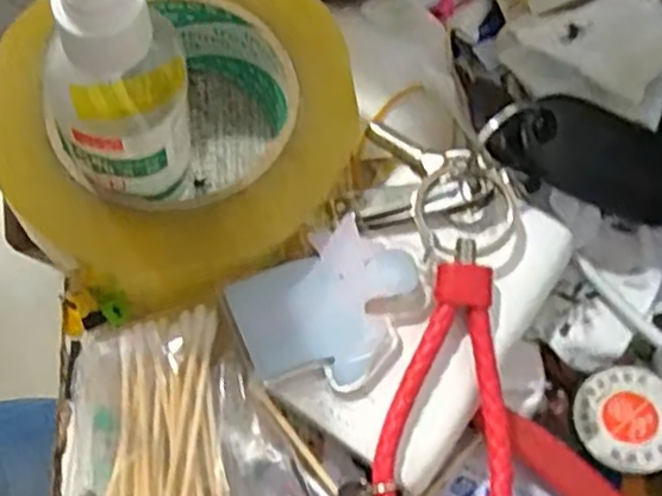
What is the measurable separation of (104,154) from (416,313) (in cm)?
10.9

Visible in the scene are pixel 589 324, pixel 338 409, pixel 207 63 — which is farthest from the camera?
pixel 207 63

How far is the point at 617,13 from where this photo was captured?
0.271 metres

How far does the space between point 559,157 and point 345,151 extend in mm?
68

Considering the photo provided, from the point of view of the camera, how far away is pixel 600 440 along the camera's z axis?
25.8 centimetres

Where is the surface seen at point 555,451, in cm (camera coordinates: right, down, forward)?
(6.7, 6.2, 26.0)

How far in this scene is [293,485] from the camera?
250mm

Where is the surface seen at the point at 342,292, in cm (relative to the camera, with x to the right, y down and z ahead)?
(0.2, 1.3, 24.7)

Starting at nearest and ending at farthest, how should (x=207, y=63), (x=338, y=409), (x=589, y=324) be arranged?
(x=338, y=409), (x=589, y=324), (x=207, y=63)

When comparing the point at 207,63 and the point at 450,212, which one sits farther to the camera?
the point at 207,63

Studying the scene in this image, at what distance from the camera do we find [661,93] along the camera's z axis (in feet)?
0.928

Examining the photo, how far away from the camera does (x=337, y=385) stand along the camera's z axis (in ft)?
0.800

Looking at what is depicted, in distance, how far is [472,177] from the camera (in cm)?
26.1

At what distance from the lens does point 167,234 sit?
0.234 meters

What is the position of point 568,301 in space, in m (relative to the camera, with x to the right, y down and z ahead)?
(0.076, 0.017, 0.276)

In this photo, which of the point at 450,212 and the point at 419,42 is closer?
the point at 450,212

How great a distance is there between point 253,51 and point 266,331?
101 millimetres

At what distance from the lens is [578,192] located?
26.8cm

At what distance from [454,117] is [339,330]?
9.9 centimetres

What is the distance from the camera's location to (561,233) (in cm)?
26.7

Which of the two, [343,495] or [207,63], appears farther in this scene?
[207,63]

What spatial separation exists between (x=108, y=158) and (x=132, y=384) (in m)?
0.079

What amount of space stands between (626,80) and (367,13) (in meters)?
0.102
